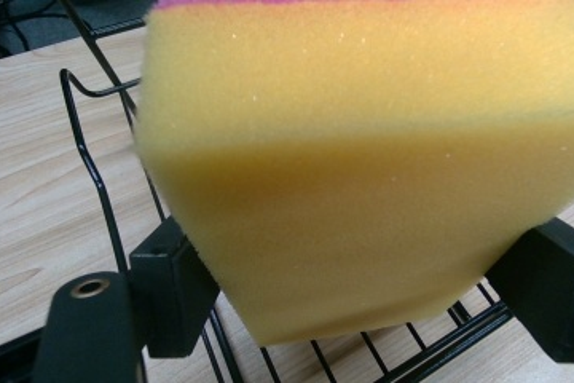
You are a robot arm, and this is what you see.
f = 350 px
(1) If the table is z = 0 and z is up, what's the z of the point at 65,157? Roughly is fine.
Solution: 0.00 m.
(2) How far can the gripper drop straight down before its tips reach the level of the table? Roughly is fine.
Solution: 0.07 m.
